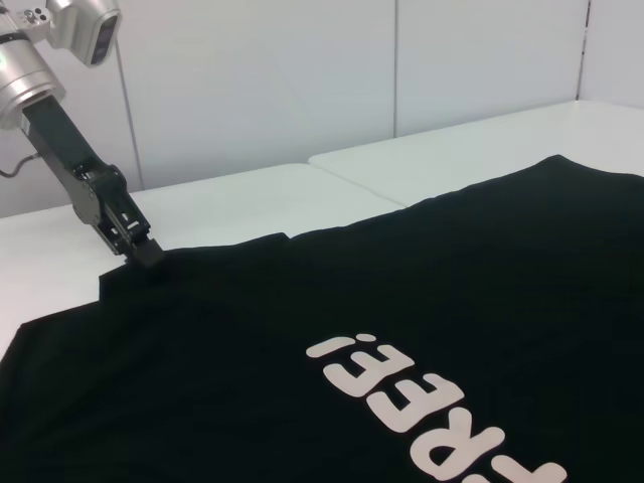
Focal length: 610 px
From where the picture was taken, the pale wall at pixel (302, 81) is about 86.8 cm away.
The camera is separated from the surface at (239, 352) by 41.5 cm.
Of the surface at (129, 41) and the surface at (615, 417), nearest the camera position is the surface at (615, 417).
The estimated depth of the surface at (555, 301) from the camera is 46.6 cm.
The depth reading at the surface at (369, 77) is 91.8 cm.
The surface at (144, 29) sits 74.9 cm from the camera.
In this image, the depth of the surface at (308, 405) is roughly 36.1 cm.
